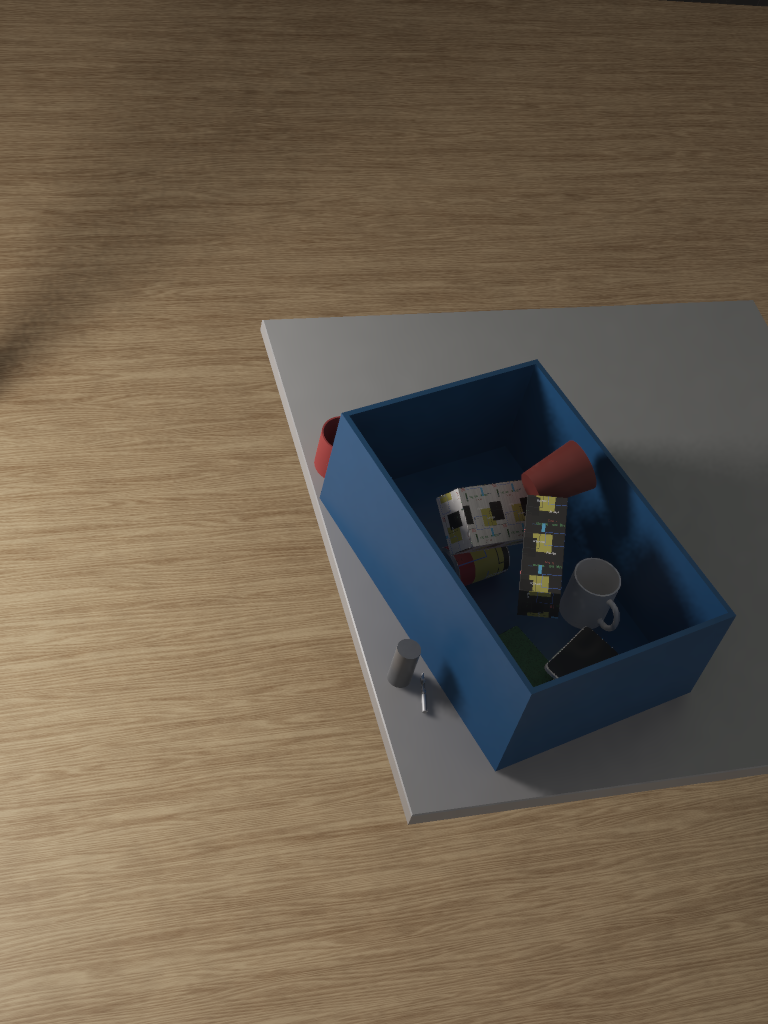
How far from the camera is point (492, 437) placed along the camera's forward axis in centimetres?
303.6

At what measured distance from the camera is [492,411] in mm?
2967

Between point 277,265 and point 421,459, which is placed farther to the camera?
point 277,265

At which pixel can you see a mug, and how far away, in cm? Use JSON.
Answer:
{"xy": [591, 595], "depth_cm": 276.7}

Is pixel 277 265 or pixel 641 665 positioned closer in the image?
pixel 641 665

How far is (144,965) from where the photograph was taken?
3148mm

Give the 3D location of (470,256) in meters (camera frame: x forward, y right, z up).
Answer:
(4.678, 0.244, 0.721)

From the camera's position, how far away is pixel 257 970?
3186 mm

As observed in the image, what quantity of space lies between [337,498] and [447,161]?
2.340 m

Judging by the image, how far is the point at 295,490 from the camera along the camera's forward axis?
13.086 feet

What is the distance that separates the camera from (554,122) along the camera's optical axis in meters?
5.174

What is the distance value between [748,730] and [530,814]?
86.4cm

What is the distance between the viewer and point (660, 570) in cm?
276.2

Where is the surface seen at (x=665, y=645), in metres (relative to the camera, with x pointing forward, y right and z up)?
(2.577, 0.438, -0.208)

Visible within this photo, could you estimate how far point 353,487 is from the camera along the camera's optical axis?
109.66 inches

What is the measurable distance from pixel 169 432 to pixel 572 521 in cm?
139.2

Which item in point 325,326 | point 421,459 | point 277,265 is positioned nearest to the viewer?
point 421,459

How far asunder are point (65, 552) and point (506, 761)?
1479mm

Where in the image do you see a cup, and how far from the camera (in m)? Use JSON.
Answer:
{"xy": [561, 473], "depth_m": 2.746}
